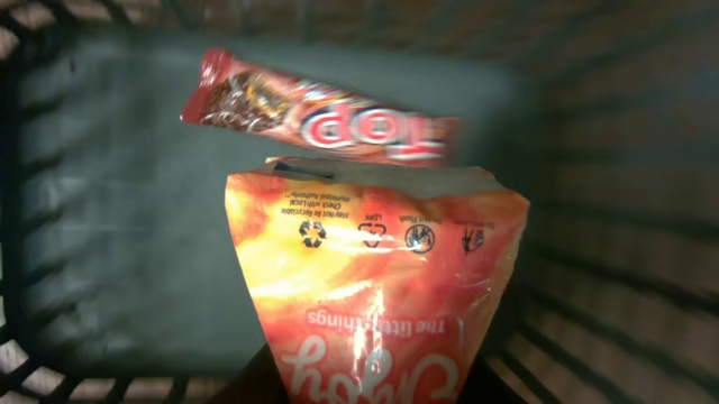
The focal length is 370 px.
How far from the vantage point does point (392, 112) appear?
248mm

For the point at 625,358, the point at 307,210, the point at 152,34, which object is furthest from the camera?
the point at 152,34

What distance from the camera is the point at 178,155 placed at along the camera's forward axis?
0.24 metres

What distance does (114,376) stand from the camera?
25.0 cm

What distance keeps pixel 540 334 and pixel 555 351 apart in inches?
0.55

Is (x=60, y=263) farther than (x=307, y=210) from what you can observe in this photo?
Yes

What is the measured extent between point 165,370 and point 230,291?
7.4 centimetres

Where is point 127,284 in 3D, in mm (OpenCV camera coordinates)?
(-161, 56, 247)

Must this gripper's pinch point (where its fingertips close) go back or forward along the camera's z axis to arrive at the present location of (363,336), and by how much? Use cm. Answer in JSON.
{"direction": "back", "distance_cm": 3.7}

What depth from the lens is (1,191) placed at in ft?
0.75

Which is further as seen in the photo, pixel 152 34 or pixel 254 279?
pixel 152 34

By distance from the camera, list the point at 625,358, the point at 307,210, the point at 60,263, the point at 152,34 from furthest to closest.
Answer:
the point at 60,263 > the point at 152,34 > the point at 625,358 > the point at 307,210

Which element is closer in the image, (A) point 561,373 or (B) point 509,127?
(A) point 561,373

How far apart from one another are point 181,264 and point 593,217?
0.900ft

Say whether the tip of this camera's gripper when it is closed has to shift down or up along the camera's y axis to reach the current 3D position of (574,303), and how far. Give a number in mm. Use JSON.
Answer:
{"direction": "down", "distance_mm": 31}

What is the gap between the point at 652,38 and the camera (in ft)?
0.62

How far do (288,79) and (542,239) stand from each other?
20.9cm

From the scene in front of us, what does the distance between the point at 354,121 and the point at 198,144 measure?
0.10m

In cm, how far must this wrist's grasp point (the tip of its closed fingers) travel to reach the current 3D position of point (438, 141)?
18.7

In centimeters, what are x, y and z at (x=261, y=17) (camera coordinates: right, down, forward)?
(-5.7, -10.4, 20.4)

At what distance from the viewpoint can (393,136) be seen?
0.25m

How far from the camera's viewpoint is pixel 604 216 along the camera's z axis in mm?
225

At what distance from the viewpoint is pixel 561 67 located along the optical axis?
0.23 m

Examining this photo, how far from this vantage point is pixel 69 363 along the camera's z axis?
24.7 cm

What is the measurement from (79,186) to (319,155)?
0.521 feet

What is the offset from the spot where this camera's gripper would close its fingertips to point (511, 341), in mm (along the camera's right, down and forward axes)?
(109, 67, 168)

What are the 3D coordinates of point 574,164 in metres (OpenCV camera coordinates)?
(0.142, -0.026, 0.243)
